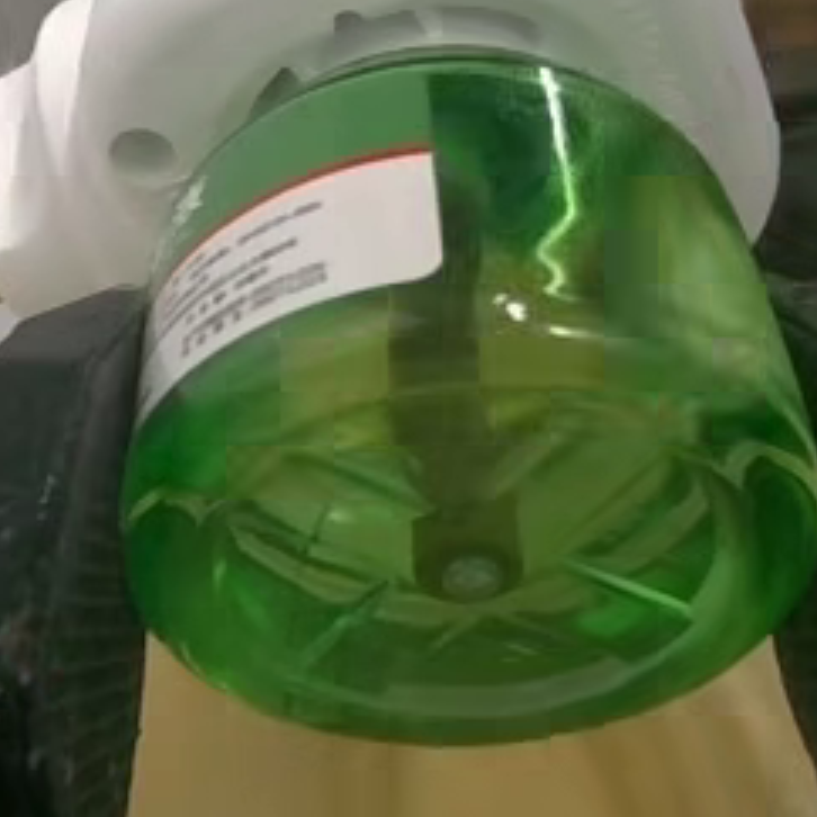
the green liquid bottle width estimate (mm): 36
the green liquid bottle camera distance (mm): 72
